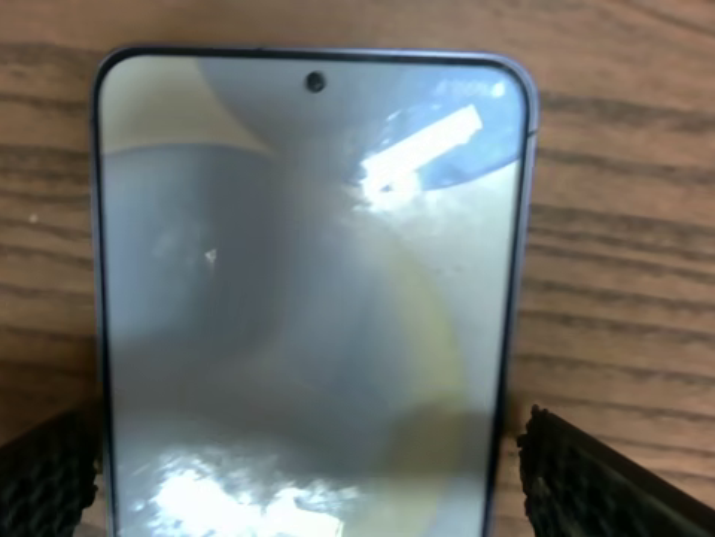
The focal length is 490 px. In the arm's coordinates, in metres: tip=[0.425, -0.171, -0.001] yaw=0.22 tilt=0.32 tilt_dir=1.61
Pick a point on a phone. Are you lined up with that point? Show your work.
Phone: at (315, 172)
Where the gripper would land: (290, 440)
Error right in the image ~ 0.004 m
Error up in the image ~ 0.051 m
Image right, in the arm's axes = (cos(yaw), sin(yaw)) = (cos(0.22), sin(0.22)) = (0.976, 0.218)
Image up, in the arm's axes = (-sin(yaw), cos(yaw)) = (-0.218, 0.976)
Move = error right * image right + error up * image up = 0.004 * (0.976, 0.218) + 0.051 * (-0.218, 0.976) = (-0.007, 0.051) m
Goal = tip + move = (0.425, -0.171) + (-0.007, 0.051) = (0.418, -0.120) m
Length of the move = sqrt((-0.007)**2 + 0.051**2) = 0.051 m
Lined up (within 0.02 m)? 0.051 >= 0.02, so no
